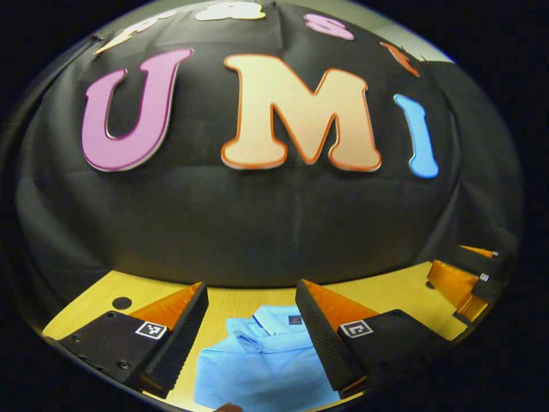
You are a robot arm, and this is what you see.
Measured in 3D, the distance from the spot at (x=165, y=99) to the spot at (x=301, y=103) is 0.241 meters.
In camera coordinates, the spot at (x=338, y=259) has a depth of 0.389 meters.
The estimated depth of the spot at (x=384, y=301) from the camera is 0.334 meters.
How much farther the spot at (x=323, y=225) is than the spot at (x=301, y=103) from the camera: 0.079 meters.
Relative to the camera, the spot at (x=238, y=105) sits at a depth of 0.261 meters.
The spot at (x=165, y=99) lies at roughly 0.225 meters from the camera.
The camera's distance to the spot at (x=254, y=101) comes out to 0.263 meters.
Measured in 3D, the distance from the spot at (x=254, y=101) to the spot at (x=384, y=301) is 0.563 meters.
